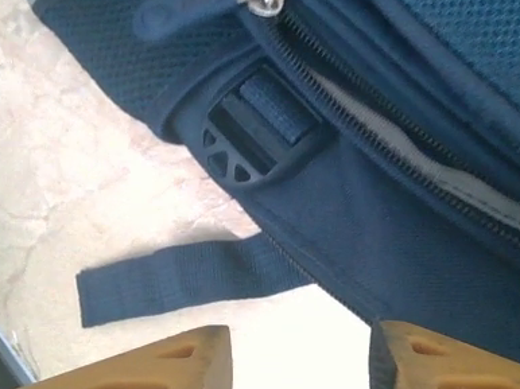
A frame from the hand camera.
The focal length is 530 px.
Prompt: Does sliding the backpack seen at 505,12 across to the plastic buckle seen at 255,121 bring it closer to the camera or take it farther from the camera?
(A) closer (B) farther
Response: (B)

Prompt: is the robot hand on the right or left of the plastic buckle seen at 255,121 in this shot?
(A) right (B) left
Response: (A)

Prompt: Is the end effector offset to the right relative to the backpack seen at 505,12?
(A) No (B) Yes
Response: (A)

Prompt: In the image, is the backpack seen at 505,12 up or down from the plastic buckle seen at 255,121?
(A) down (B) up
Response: (B)

